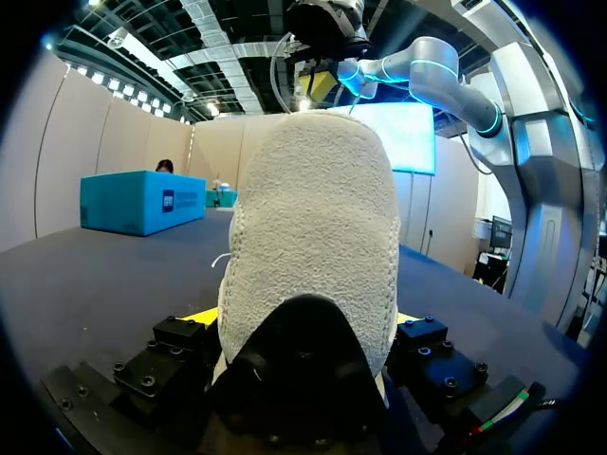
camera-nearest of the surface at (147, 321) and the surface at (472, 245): The surface at (147, 321)
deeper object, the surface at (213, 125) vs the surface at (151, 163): The surface at (213, 125)
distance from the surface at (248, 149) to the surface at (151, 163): 1.28 meters
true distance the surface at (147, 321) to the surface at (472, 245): 3.23 meters
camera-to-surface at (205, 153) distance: 2.33 meters
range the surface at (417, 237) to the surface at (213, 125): 3.02 meters
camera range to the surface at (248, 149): 2.26 meters
